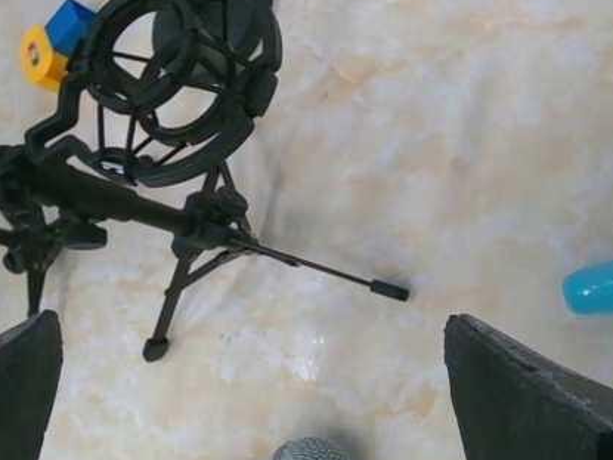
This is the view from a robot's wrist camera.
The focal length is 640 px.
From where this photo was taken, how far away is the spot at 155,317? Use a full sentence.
The scene depth at the spot at 155,317 is 465 mm.
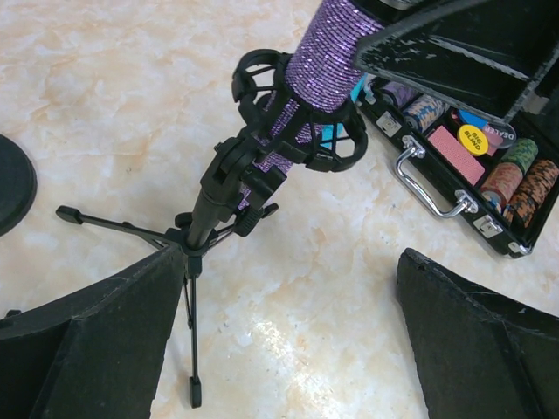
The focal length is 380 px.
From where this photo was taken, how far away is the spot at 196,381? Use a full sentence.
The scene depth at the spot at 196,381 is 300 mm.
